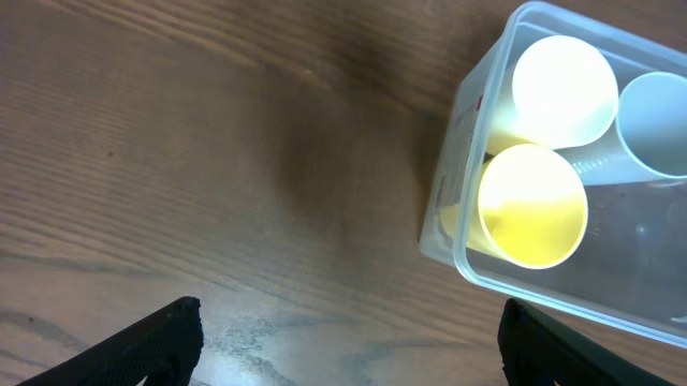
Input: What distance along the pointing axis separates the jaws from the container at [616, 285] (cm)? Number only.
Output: 17.5
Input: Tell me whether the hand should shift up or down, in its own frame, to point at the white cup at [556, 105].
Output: up
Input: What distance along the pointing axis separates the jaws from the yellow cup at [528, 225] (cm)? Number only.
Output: 15.8
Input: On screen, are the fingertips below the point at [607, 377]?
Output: no
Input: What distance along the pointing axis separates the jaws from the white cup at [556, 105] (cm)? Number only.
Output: 16.1
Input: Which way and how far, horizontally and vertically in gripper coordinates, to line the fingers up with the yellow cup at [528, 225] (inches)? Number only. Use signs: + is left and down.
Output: [-5.5, 2.7]
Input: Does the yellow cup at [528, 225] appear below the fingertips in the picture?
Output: no
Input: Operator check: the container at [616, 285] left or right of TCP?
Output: right
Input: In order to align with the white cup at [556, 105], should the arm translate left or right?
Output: right
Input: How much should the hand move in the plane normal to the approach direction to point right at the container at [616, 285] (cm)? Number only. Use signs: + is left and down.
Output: [-24.7, 14.2]
